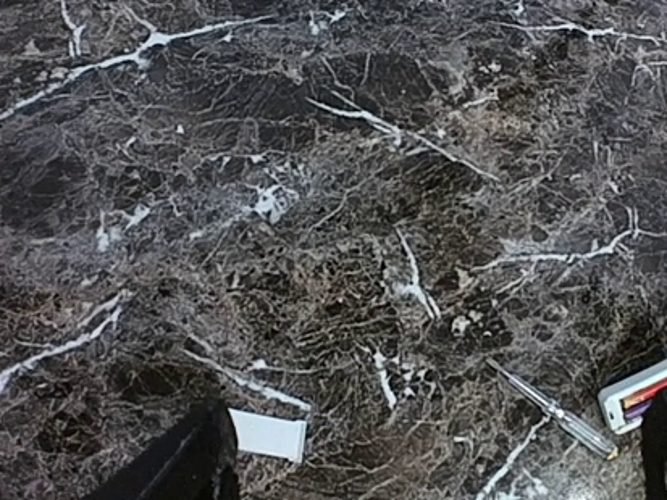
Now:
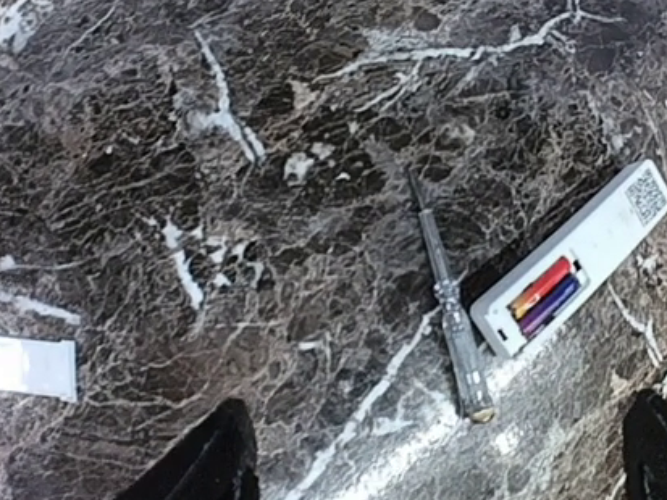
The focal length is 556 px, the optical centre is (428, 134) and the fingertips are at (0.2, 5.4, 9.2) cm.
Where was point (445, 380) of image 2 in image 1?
[543, 471]
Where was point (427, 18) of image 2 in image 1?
[540, 233]
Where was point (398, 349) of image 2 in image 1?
[514, 447]
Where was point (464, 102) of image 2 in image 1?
[562, 291]
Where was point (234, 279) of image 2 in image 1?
[417, 392]
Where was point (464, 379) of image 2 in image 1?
[555, 472]
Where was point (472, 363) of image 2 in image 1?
[561, 460]
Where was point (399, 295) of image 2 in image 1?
[518, 412]
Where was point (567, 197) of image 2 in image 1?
[625, 357]
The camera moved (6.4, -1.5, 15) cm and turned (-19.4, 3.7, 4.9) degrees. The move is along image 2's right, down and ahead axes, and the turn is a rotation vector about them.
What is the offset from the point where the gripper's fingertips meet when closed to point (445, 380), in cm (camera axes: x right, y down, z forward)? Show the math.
Same point in image 1: (543, 471)
Lens distortion: too large to triangulate
Depth by eye ≈ 25.5 cm
Right of the camera ≈ 0.8 cm
Down from the camera ≈ 12.1 cm
From the fingertips = (right, down, depth) - fingertips = (0.8, 12.1, 25.5) - (0.2, 5.4, 9.2) = (0.6, 6.7, 16.3) cm
Is that point where the fingertips would close? no
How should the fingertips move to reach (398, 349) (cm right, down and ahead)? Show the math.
Same point in image 1: (514, 447)
Lens distortion: too large to triangulate
Depth by eye ≈ 25.0 cm
Right of the camera ≈ -1.5 cm
Down from the camera ≈ 10.2 cm
From the fingertips = (right, down, depth) - fingertips = (-1.5, 10.2, 25.0) - (0.2, 5.4, 9.2) = (-1.7, 4.8, 15.8) cm
Is that point where the fingertips would close? no
